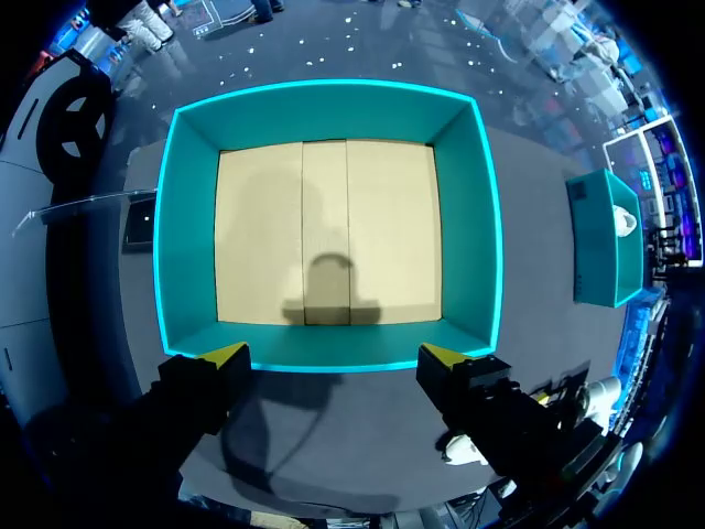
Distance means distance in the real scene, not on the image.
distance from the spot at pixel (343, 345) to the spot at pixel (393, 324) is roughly 10.5 cm
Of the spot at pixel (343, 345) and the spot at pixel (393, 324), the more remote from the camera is the spot at pixel (393, 324).
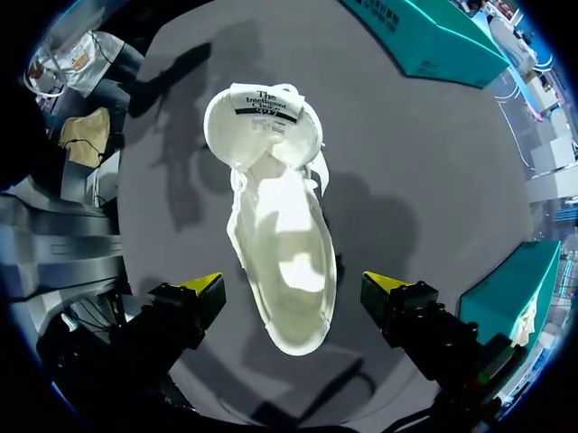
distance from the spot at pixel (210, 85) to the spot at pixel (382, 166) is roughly 32.5 cm
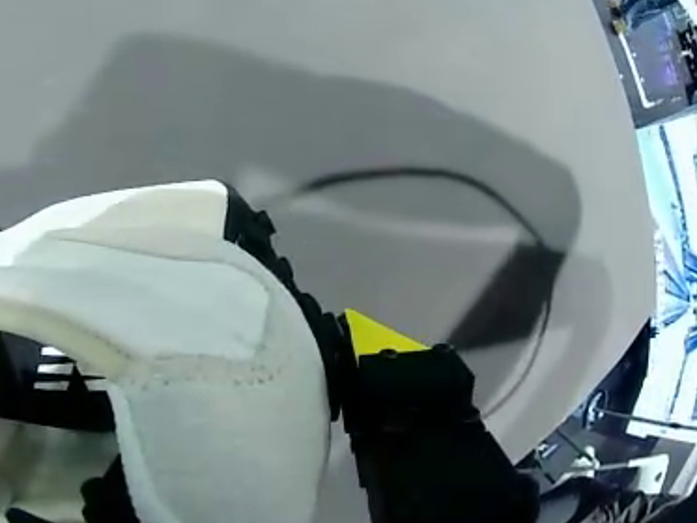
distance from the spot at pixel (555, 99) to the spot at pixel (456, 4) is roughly 18.2 cm
